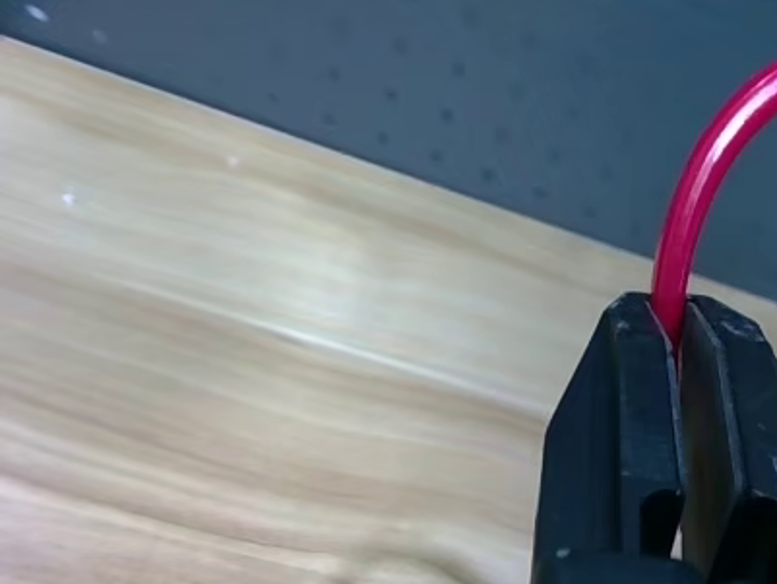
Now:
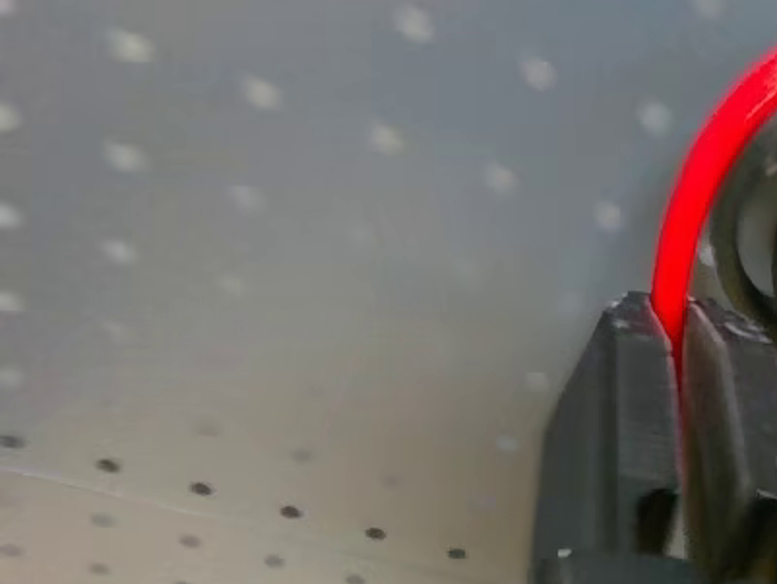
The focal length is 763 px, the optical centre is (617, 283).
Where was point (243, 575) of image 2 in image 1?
out of view
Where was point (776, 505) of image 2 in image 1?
on the gripper
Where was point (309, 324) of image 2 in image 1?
out of view
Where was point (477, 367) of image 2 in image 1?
out of view
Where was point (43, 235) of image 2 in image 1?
out of view
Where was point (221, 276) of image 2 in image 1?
out of view
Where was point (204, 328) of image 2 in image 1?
out of view
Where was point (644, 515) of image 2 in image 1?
on the gripper
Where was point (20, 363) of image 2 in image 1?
out of view
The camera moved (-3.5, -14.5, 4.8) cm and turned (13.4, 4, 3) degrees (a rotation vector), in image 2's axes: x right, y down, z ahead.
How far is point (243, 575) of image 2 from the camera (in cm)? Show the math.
Match in image 1: out of view, so can't triangulate
Depth ≈ 21.6 cm
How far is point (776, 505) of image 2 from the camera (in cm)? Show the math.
Match in image 1: it moves with the camera, so can't triangulate
Depth ≈ 7.3 cm
